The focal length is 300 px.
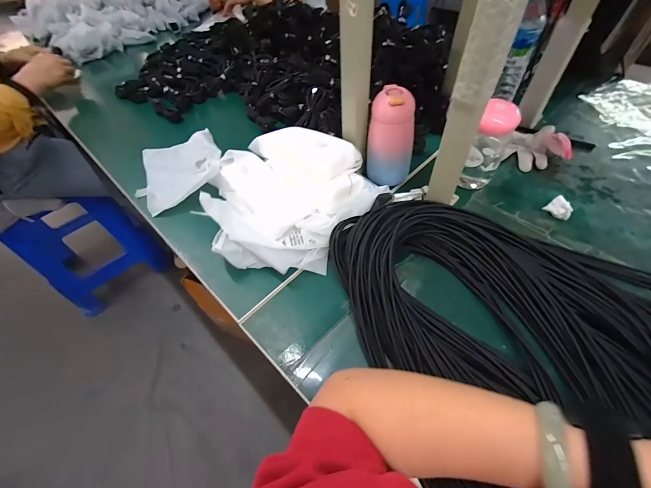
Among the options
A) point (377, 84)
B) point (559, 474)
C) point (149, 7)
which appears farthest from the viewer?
point (149, 7)

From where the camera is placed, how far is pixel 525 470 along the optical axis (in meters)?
0.181

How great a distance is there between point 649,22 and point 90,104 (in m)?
2.632

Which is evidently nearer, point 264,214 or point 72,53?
point 264,214

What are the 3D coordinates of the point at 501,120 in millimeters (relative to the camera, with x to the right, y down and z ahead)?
(253, -177, 425)

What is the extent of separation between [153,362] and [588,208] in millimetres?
1290

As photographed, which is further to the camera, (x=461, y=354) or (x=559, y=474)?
(x=461, y=354)

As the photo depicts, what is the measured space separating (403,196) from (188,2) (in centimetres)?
142.2

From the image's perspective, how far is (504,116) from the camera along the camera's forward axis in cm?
42.5

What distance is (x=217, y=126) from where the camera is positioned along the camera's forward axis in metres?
0.825

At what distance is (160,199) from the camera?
543mm

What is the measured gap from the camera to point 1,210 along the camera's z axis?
937mm

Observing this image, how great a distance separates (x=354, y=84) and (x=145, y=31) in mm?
1170

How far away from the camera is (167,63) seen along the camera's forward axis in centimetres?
85.3

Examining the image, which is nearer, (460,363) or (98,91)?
(460,363)

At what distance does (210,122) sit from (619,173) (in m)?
0.904

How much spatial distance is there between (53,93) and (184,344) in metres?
0.910

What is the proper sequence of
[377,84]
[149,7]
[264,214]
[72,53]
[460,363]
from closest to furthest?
[460,363], [264,214], [377,84], [72,53], [149,7]

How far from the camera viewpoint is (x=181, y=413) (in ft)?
3.480

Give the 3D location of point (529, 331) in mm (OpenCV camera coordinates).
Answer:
(247, 106, 359)

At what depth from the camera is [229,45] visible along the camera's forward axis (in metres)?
0.908

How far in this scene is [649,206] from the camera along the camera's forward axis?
0.475 meters

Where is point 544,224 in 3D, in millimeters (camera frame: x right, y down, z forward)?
(349, -30, 472)
